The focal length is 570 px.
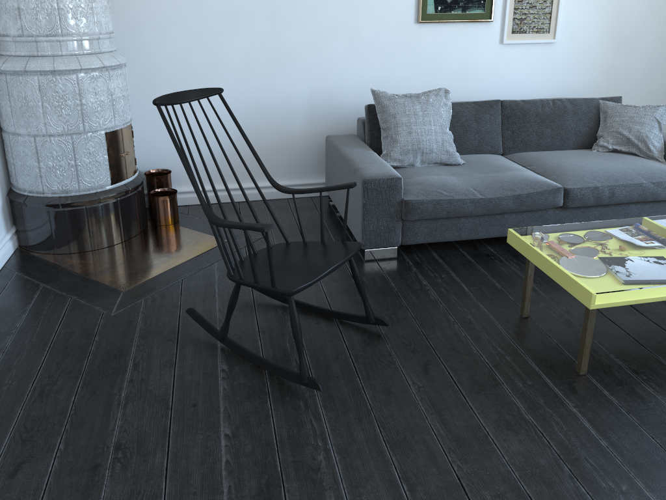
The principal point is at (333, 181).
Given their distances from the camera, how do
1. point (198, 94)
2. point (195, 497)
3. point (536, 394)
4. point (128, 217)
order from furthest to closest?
point (128, 217), point (198, 94), point (536, 394), point (195, 497)

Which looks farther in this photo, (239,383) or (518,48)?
(518,48)

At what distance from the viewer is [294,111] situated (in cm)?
398

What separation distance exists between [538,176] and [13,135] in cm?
296

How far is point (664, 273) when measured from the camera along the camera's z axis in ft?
32.4

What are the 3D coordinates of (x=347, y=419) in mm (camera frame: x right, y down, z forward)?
(50, 818, 1971)

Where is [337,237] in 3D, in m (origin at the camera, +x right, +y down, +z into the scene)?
(0.03, 0.34, 3.46)

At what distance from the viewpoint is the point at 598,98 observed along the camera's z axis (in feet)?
13.3

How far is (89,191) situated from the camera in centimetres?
320

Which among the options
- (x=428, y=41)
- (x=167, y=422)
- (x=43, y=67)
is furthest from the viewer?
(x=428, y=41)

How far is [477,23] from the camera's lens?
406 cm

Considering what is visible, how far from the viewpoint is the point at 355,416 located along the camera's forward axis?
78.1 inches

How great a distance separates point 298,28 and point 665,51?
288 cm

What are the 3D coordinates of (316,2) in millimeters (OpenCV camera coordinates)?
(-110, -1186, 3790)

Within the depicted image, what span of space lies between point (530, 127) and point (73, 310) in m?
3.01

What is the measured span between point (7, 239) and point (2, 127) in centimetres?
62

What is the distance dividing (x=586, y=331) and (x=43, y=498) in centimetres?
189

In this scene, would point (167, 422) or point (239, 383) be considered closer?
point (167, 422)

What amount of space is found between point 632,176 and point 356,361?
2141 millimetres

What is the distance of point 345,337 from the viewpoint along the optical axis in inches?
96.3

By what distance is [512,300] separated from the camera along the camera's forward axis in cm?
275

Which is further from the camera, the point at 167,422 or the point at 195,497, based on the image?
the point at 167,422

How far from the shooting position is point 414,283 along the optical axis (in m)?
2.91
